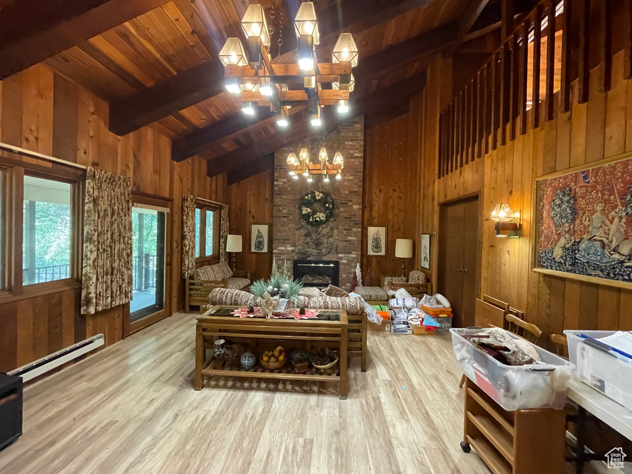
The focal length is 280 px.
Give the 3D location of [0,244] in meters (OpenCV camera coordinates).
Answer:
(-2.76, 0.07, 2.45)

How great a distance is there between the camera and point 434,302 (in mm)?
4582

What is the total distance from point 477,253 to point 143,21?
448cm

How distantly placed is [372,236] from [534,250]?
4.18m

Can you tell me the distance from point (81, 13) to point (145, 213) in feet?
9.57

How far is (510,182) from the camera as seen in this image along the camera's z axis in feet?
10.0

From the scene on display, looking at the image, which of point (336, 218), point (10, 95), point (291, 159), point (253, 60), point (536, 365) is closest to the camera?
point (536, 365)

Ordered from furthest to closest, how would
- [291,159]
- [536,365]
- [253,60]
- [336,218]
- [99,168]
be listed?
[336,218]
[291,159]
[99,168]
[253,60]
[536,365]

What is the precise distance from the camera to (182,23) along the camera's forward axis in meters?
2.56

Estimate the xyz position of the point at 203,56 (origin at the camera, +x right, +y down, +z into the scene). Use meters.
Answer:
(-1.23, -1.98, 3.07)

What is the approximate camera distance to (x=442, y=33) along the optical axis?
4.43 metres

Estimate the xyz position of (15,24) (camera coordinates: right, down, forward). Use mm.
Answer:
(-2063, -1461, 1920)

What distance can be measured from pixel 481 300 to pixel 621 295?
4.92ft

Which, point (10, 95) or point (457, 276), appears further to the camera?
point (457, 276)

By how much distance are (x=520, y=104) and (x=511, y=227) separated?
125 cm

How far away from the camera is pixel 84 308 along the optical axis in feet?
10.2

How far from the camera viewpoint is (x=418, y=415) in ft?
7.48

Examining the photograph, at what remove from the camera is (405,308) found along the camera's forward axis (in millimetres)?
4613

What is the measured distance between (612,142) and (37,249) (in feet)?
16.2

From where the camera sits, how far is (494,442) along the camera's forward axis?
1652 millimetres

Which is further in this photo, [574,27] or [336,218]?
[336,218]

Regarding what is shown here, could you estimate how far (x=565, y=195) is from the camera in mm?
2271

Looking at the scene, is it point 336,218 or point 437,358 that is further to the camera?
point 336,218
